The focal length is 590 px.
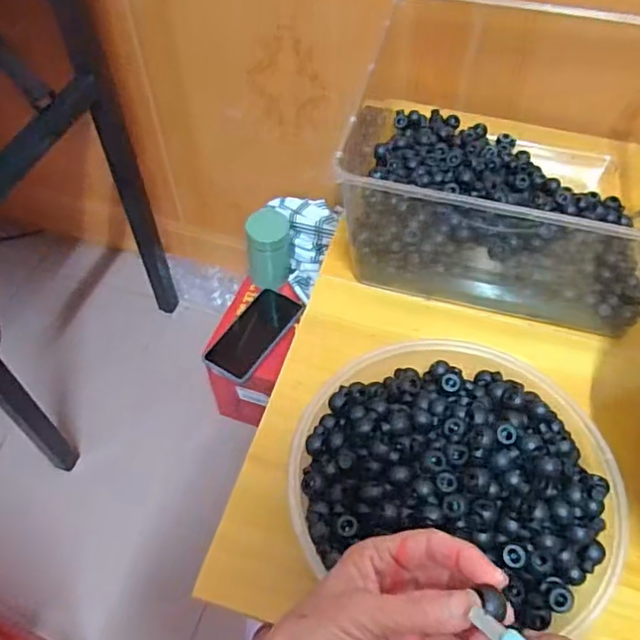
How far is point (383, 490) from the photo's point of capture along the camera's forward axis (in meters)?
0.400

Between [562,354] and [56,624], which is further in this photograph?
[56,624]

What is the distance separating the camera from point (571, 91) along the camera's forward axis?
679 mm

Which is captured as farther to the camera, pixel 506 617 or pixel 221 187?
pixel 221 187

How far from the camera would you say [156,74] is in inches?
33.95

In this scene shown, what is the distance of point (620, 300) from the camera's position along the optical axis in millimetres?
513

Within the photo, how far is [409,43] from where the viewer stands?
64.0 cm

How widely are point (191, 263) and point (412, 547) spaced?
95.4 centimetres

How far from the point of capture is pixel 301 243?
35.75 inches

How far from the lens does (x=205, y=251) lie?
1.092 meters

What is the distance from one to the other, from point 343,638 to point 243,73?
741 millimetres

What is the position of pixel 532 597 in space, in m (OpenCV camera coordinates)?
(0.133, 0.174, 0.370)

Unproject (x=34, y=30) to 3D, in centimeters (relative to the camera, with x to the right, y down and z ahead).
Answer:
(-32.9, -33.3, 67.8)

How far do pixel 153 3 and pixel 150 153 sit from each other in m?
0.256

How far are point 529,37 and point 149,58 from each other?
1.686ft

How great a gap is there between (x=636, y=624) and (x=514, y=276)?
0.882ft

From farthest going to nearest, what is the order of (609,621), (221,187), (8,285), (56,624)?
(8,285)
(221,187)
(56,624)
(609,621)

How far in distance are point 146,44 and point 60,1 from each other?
0.505ft

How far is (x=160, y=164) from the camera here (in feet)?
3.272

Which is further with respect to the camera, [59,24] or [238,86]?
[238,86]

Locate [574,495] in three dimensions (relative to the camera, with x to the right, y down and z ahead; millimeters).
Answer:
(171, 118, 399)

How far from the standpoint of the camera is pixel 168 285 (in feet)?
3.617

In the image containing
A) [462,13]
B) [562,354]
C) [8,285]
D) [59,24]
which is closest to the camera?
[562,354]
